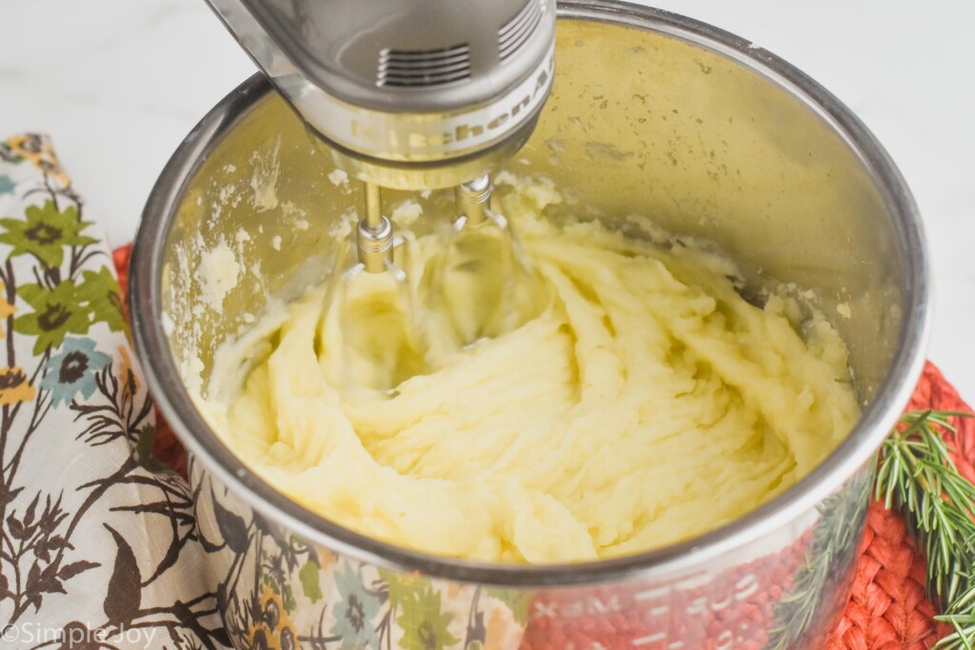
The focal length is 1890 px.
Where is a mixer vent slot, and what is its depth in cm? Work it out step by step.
Location: (424, 68)
Edges: (378, 70), (470, 63)
Span in pixels = √((470 - 378)² + (70 - 63)²) = 92 px
Real span ≈ 2.2 cm
Depth = focal length × real span / span in pixels = 1890 × 2.2 / 92 = 45.2 cm
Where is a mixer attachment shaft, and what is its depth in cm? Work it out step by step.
Location: (374, 234)
Edges: (372, 184), (376, 272)
Span in pixels = √((376 - 372)² + (272 - 184)²) = 88 px
Real span ≈ 2.6 cm
Depth = focal length × real span / span in pixels = 1890 × 2.6 / 88 = 55.8 cm
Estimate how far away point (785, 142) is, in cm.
57.7
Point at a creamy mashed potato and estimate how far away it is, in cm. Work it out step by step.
Location: (535, 402)
Edges: (204, 411), (852, 392)
Span in pixels = √((852 - 204)² + (411 - 392)²) = 648 px
Real span ≈ 20.4 cm
Depth = focal length × real span / span in pixels = 1890 × 20.4 / 648 = 59.5 cm
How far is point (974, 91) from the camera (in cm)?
75.8
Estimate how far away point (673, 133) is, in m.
0.611
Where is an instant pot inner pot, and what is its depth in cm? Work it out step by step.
Location: (606, 165)
Edges: (178, 211), (868, 176)
Span in pixels = √((868 - 178)² + (211 - 176)²) = 691 px
Real span ≈ 21.8 cm
Depth = focal length × real span / span in pixels = 1890 × 21.8 / 691 = 59.6 cm
